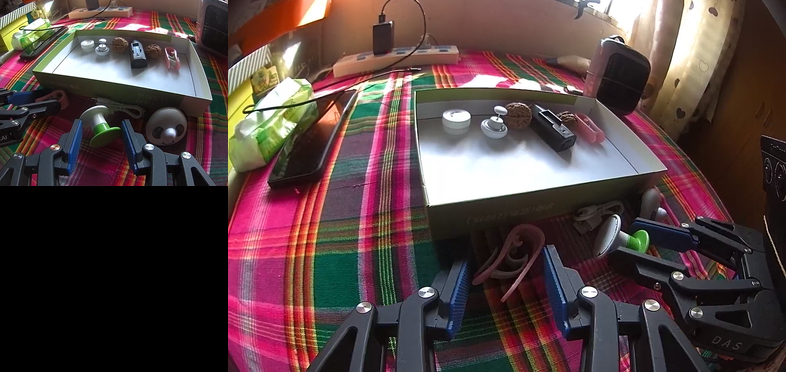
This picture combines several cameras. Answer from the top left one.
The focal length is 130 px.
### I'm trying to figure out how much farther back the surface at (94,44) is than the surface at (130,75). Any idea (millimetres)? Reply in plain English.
69 millimetres.

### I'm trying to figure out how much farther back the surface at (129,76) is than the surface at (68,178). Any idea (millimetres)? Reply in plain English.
87 millimetres.

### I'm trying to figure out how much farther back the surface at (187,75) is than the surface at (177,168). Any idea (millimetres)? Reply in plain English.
117 millimetres.

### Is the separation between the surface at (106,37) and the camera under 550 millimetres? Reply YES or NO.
YES

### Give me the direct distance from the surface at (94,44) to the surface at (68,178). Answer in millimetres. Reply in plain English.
247 millimetres

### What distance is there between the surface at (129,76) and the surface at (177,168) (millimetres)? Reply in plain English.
roughly 147 millimetres

